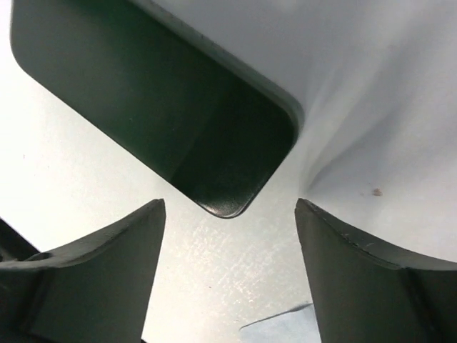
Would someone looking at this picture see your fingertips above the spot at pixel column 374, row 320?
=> Yes
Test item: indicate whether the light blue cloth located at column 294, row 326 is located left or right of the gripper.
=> Right
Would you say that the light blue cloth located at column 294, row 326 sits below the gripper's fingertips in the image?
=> Yes
